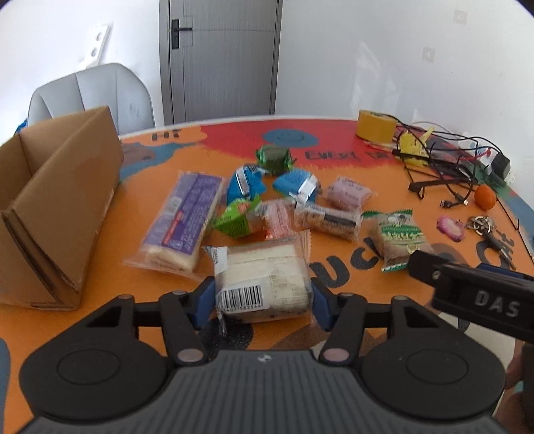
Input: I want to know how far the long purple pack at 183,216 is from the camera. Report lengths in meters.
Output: The long purple pack at 183,216 sits about 0.190 meters away.
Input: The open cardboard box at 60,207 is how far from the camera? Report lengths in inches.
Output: Approximately 4.9 inches.
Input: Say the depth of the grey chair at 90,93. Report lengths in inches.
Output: Roughly 24.4 inches.
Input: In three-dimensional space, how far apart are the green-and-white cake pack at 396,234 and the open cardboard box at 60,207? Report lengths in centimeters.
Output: It comes to 26.3 centimeters.
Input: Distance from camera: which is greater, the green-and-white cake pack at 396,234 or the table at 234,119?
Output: The table is further.
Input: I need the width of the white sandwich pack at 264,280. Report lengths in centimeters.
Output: 5.2 centimeters
